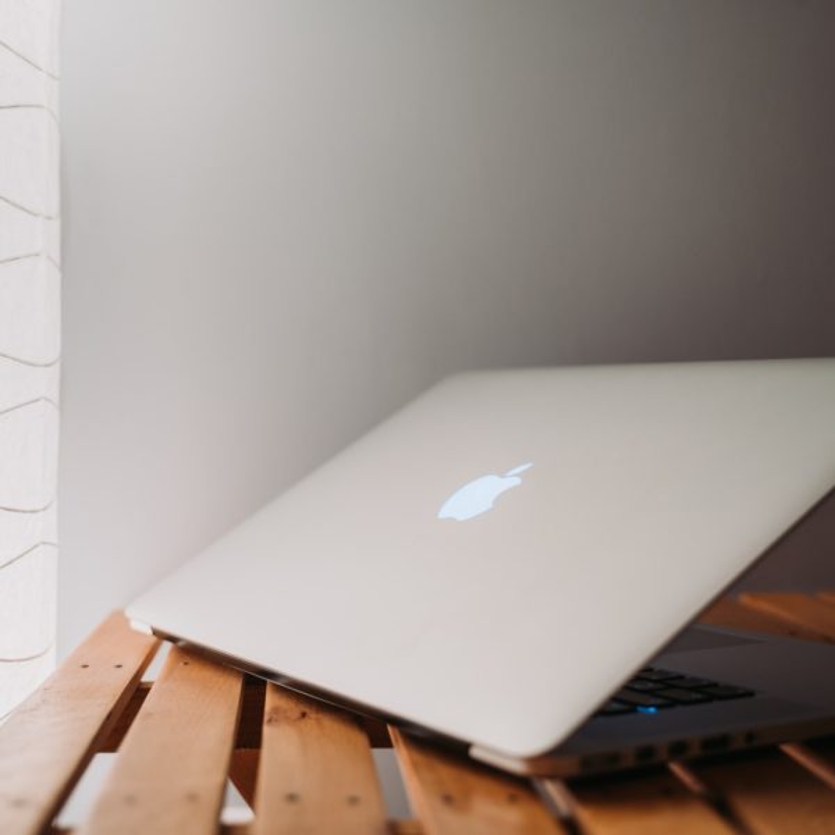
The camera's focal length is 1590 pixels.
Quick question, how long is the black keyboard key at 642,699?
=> About 1.2 inches.
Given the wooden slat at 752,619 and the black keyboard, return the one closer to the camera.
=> The black keyboard.
